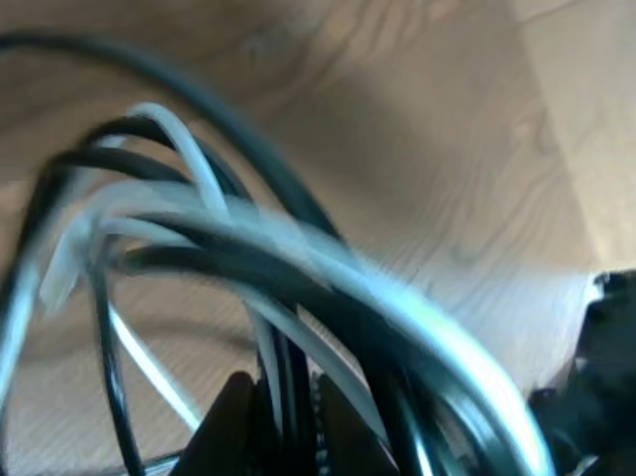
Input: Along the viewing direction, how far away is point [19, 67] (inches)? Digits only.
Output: 8.4
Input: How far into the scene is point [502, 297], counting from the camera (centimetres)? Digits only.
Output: 55.8
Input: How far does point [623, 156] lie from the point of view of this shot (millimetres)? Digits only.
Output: 765
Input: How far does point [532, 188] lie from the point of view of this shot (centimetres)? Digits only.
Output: 68.0
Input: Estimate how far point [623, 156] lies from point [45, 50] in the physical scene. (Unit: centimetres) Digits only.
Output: 76.7
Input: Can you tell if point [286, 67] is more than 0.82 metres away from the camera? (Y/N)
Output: N
